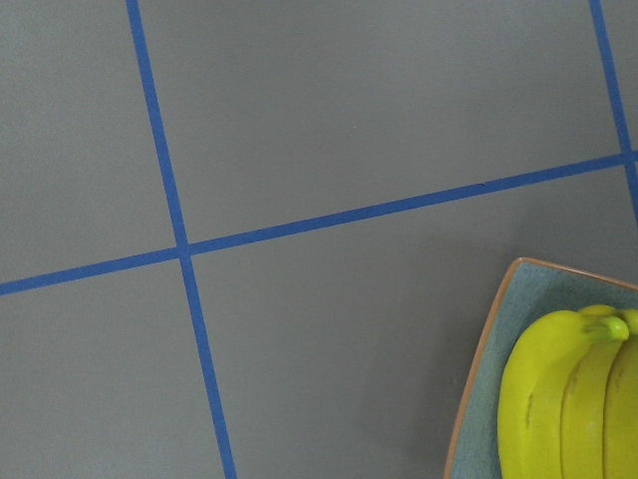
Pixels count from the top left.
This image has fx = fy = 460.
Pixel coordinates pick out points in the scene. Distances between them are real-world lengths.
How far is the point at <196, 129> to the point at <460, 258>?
about 259 mm
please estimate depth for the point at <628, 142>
about 415 mm
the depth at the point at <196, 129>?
about 406 mm
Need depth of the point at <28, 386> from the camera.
about 403 mm
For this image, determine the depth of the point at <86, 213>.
about 404 mm
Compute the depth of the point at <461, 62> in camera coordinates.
about 411 mm
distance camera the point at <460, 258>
about 411 mm
